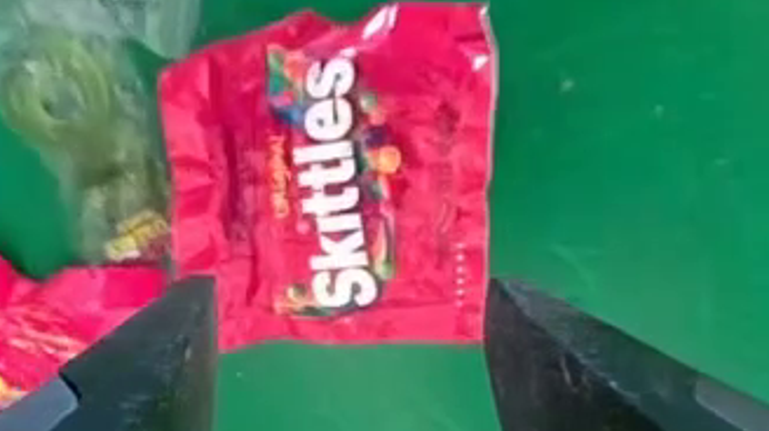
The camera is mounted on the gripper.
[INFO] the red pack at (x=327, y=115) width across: 7 cm
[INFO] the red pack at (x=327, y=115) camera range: 17 cm
